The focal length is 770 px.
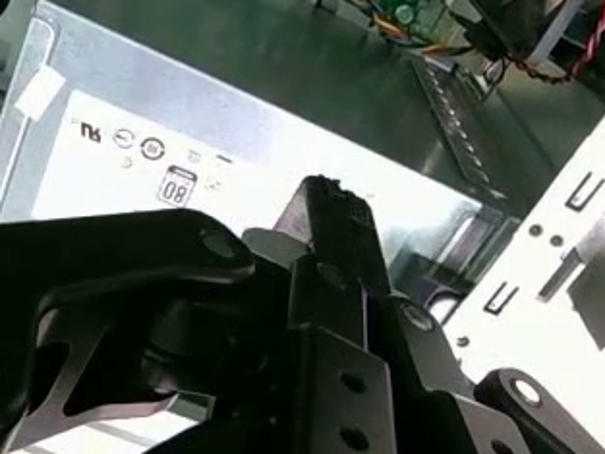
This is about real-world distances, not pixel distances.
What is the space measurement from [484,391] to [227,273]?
43mm

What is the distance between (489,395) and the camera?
114 millimetres

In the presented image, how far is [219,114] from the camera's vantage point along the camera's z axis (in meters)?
0.207

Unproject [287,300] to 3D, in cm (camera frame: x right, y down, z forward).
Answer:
(-0.2, 1.1, 11.5)

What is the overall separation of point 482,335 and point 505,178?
0.171 ft

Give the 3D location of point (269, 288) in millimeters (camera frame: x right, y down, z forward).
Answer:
(-5, 10, 117)

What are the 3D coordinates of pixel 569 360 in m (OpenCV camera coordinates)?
(0.156, 0.079, 0.451)

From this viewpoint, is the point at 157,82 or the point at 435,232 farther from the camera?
the point at 435,232

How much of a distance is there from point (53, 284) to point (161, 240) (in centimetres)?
2.2

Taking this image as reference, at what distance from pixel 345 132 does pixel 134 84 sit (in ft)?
0.193

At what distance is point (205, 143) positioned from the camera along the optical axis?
210mm

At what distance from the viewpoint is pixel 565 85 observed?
9.44 inches

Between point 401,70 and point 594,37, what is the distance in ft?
0.422

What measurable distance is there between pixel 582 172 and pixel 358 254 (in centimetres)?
9.0

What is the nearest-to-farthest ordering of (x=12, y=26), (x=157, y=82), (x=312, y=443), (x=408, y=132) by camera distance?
(x=312, y=443) < (x=157, y=82) < (x=408, y=132) < (x=12, y=26)

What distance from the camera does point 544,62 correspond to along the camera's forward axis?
0.212 m

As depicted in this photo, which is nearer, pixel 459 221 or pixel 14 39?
pixel 459 221

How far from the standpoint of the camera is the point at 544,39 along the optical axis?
0.649 feet

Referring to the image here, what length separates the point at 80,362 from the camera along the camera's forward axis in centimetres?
10.1

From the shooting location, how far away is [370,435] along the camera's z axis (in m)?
0.083

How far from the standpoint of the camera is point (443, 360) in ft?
0.380

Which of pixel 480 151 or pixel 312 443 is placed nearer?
pixel 312 443

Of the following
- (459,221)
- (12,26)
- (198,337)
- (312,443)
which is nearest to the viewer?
(312,443)
